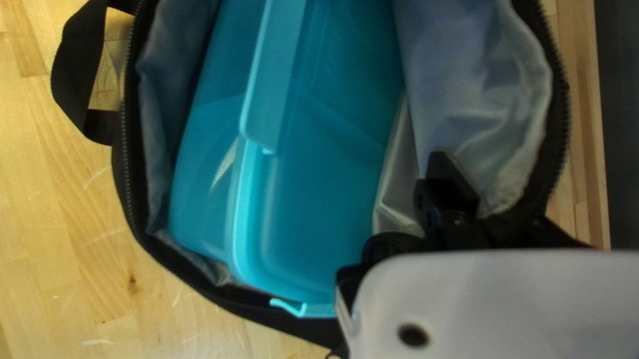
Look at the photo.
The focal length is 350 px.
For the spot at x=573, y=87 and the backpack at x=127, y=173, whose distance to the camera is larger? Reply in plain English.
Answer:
The farther one is the spot at x=573, y=87.
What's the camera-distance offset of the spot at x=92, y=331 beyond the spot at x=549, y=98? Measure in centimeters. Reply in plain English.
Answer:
About 17.3 cm further away.
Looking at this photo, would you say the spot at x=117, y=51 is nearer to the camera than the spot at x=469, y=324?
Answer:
No.
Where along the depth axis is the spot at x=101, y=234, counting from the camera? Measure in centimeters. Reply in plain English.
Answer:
About 27.9 cm from the camera.
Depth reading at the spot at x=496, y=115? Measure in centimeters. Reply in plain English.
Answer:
Around 12.4 cm.
